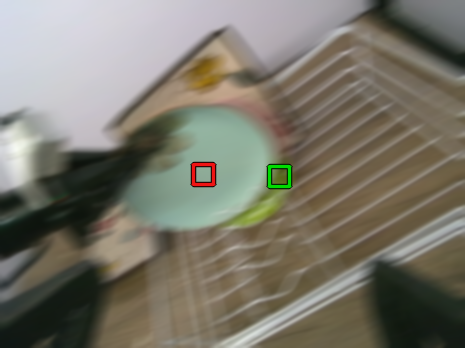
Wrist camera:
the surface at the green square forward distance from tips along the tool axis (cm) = 30.1
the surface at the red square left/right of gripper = left
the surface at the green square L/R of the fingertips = right
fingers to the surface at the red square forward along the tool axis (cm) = 25.6
